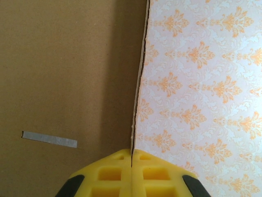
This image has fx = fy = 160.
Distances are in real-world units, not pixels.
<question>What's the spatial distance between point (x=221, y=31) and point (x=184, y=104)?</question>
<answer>approx. 177 mm</answer>
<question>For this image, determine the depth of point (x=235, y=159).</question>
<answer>approx. 358 mm</answer>
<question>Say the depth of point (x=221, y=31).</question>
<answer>approx. 342 mm</answer>
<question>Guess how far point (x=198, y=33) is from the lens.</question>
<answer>approx. 356 mm</answer>
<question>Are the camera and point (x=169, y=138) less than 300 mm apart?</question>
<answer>nope</answer>
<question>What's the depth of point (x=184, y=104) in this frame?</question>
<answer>approx. 381 mm</answer>
